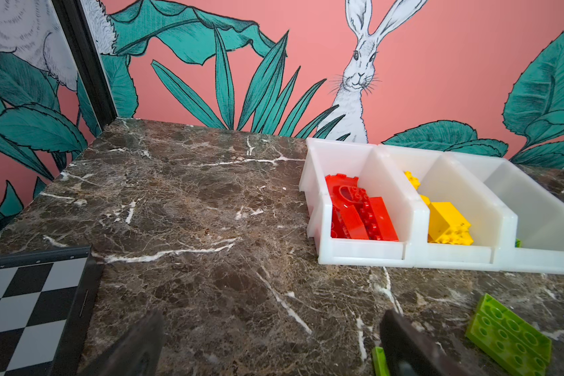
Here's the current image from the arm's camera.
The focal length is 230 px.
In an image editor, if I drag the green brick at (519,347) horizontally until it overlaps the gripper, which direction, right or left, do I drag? left
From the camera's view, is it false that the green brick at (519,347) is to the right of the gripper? no
